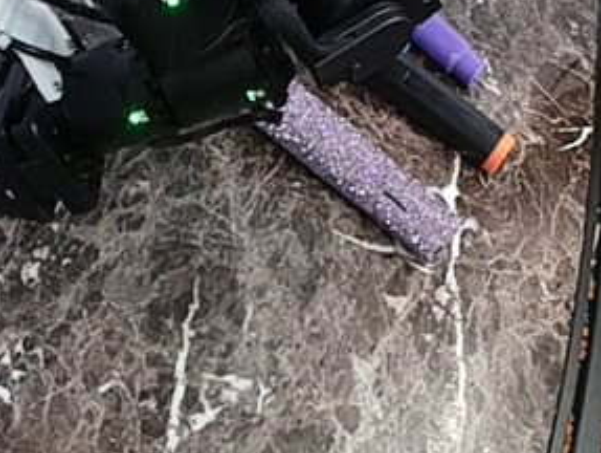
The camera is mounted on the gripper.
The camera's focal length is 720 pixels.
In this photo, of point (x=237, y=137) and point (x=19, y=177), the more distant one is point (x=237, y=137).
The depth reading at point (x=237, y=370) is 39.6 centimetres.
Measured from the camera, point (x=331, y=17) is 32.2 centimetres away.
